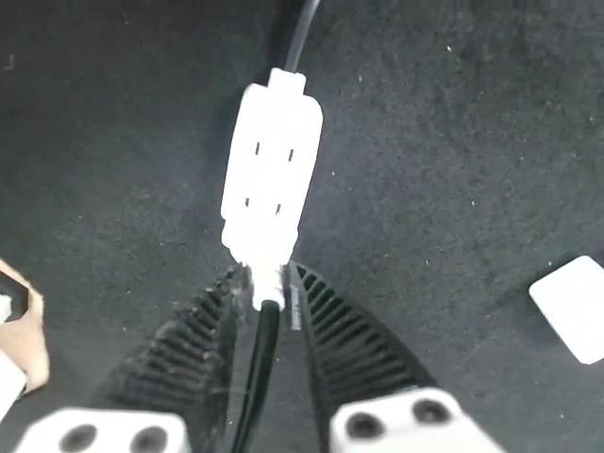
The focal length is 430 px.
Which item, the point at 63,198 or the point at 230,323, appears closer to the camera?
the point at 230,323

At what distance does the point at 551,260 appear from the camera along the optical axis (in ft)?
0.66

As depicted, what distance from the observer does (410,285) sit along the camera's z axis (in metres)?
0.20

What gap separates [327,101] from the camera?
0.16m

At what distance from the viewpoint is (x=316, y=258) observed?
193mm

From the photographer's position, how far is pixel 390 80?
16.0cm

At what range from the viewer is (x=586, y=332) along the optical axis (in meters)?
0.19

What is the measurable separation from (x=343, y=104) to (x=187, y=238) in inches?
3.39

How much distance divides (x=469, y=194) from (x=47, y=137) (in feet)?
0.56

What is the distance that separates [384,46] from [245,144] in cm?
6.2

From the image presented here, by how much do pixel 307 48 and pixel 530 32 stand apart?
0.08 meters

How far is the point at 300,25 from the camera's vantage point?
0.489 feet

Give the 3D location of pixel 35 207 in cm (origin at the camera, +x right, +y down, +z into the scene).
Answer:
(-10.6, -0.6, 17.5)

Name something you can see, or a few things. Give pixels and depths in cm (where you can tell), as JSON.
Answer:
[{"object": "white outlet block", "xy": [272, 180], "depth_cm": 14.4}, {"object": "small white plug", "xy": [269, 286]}]

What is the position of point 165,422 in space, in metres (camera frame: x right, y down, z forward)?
(-0.023, 0.035, 0.074)

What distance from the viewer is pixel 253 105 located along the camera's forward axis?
139 mm

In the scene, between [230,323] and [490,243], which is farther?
[490,243]

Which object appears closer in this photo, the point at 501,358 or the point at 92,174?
the point at 92,174
